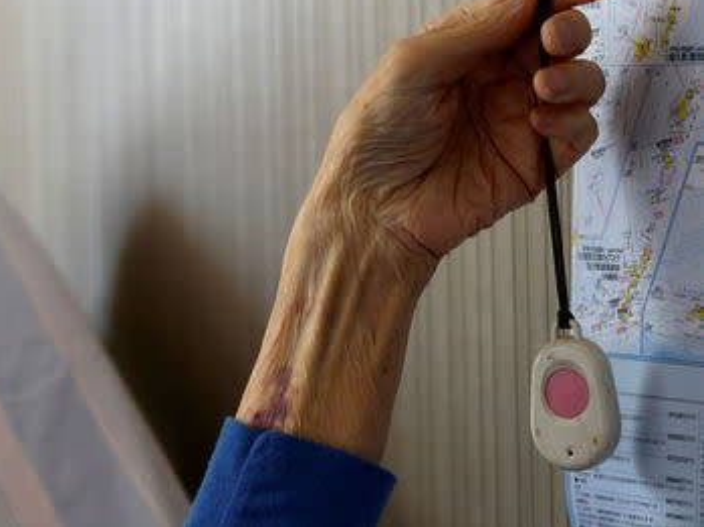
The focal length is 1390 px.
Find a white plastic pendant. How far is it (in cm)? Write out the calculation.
Position in the image: (573, 402)
Opposite edges: (571, 324), (579, 469)
Size in pixels = √((579 − 571)² + (469 − 324)²) = 145 px
Physical size ≈ 6.0 cm
Distance = focal length × physical size ÷ size in pixels = 1390 × 6.0 ÷ 145 = 57.5 cm
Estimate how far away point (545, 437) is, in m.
0.583
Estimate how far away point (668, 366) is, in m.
0.594
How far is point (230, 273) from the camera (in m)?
0.858
